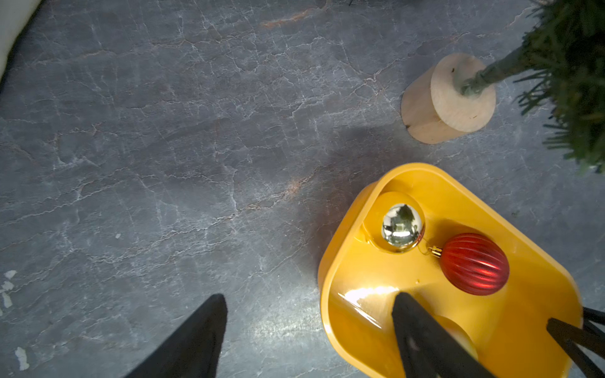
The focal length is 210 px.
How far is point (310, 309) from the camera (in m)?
0.23
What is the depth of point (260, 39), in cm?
22.9
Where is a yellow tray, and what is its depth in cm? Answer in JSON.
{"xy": [364, 274], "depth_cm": 23.0}
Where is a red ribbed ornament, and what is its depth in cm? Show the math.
Location: (473, 261)
Endpoints: (458, 288), (490, 240)
Size in the image = √((490 − 458)² + (288 − 240)²) = 58 px
Actual size ≈ 5.2 cm
Depth = focal length × actual size / size in the image = 210 × 5.2 / 58 = 18.8 cm
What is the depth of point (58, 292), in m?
0.19
